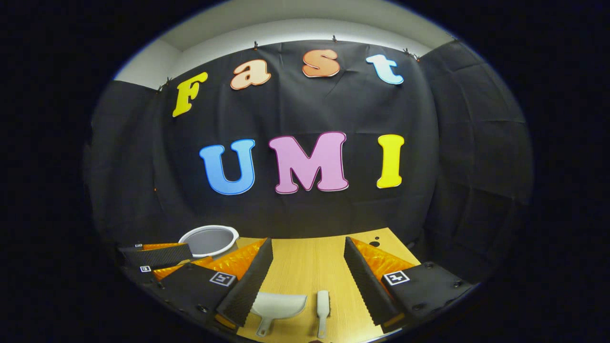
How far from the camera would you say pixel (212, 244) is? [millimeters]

385mm.

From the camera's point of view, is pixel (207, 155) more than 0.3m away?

Yep.

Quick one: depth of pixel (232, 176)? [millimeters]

575mm.

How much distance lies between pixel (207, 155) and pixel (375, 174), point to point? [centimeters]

70.6cm.

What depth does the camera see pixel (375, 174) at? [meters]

0.574m.

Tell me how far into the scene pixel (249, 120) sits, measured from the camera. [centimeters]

51.3cm.

